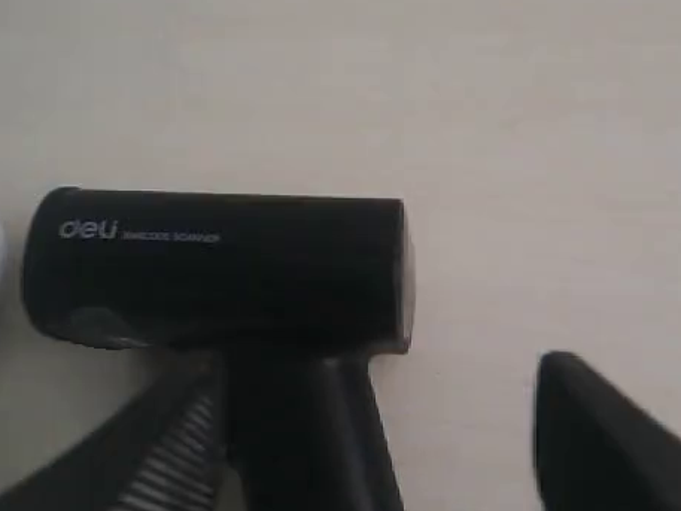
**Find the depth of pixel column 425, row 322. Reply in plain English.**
The z-distance from the camera to pixel column 425, row 322 is 9.1 inches.

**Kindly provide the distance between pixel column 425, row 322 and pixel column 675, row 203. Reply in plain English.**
The segment joining pixel column 425, row 322 and pixel column 675, row 203 has a length of 3.5 inches.

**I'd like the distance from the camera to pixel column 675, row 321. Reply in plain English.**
Pixel column 675, row 321 is at a depth of 8.6 inches.

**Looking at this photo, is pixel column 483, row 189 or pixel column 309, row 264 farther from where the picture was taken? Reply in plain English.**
Measured from the camera, the farther of pixel column 483, row 189 and pixel column 309, row 264 is pixel column 483, row 189.

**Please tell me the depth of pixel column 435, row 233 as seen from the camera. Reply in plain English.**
Seen from the camera, pixel column 435, row 233 lies at a depth of 9.4 inches.

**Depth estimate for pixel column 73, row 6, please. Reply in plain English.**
Seen from the camera, pixel column 73, row 6 lies at a depth of 11.8 inches.

